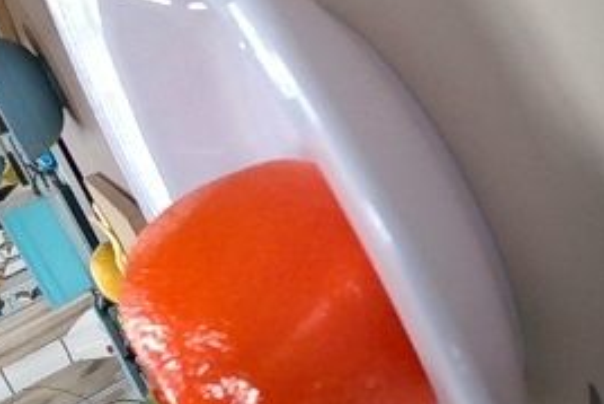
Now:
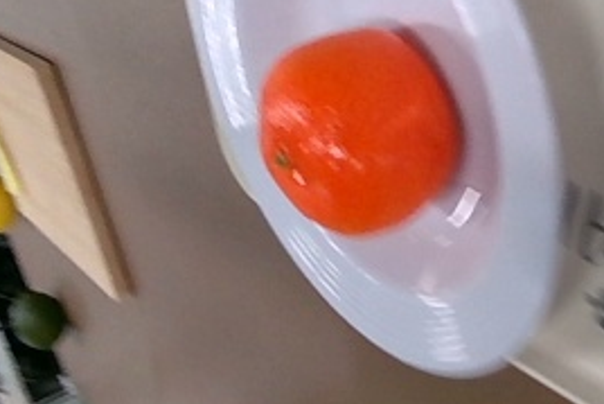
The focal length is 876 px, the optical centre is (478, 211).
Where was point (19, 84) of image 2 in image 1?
[128, 237]
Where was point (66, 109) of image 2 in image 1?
hidden
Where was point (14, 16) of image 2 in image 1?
[114, 167]
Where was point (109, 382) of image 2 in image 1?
out of view
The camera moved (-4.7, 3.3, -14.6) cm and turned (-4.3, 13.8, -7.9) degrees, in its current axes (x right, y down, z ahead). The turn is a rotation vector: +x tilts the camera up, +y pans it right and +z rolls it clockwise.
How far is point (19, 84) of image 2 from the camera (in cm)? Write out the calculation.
In image 1: (128, 237)
Lens distortion: small
With the camera's turn undone = (128, 237) rotated by (4.3, -13.8, 7.9) degrees = (-145, 99)
Disparity in x = -145 - 19 = -164 px
Pixels from centre = -145 - 478 = -623 px
Depth = (focal length × move right - pixels from centre × move ahead) / disparity = (876 × (-4.7) - (-623) × (-14.6)) / (-164) = (-4117.2 - 9095.8) / (-164) = -13213 / (-164) = 80.6 cm
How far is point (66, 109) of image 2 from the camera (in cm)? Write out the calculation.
In image 1: hidden, so can't triangulate
Depth ≈ 76.6 cm
